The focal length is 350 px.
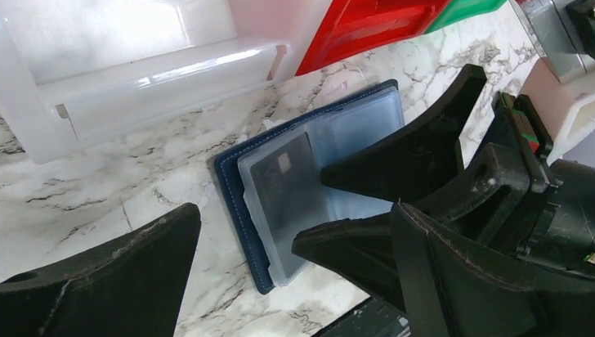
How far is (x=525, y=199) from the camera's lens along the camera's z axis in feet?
0.413

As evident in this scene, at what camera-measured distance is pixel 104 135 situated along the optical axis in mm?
139

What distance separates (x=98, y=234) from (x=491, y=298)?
173 millimetres

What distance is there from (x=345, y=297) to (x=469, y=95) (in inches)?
7.67

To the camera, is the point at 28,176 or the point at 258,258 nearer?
the point at 28,176

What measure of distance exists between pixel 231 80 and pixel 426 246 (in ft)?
0.362

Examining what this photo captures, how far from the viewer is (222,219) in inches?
8.49

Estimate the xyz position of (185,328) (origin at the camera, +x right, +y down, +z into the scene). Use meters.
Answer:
(-0.067, 0.095, 0.214)

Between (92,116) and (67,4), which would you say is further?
(67,4)

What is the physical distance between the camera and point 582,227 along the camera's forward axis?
0.156 metres

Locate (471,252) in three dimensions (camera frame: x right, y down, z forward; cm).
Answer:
(4.5, 2.2, 8.9)

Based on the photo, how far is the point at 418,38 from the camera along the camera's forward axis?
0.300 m

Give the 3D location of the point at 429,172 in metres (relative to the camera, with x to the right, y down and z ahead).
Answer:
(0.085, 0.002, 0.223)

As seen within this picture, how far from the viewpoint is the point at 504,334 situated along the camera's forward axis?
6.3 cm

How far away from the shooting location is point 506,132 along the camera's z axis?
15.1 cm

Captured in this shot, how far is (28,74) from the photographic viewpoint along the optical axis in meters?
0.096

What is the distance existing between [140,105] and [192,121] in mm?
53

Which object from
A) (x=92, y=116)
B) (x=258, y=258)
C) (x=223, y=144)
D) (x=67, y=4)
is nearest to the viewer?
(x=92, y=116)

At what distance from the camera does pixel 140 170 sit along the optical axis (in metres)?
0.182

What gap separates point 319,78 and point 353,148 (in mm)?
56

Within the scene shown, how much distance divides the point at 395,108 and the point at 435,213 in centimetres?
14.2

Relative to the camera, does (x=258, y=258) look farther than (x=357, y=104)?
No

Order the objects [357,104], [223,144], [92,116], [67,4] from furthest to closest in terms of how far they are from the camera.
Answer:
1. [357,104]
2. [223,144]
3. [67,4]
4. [92,116]
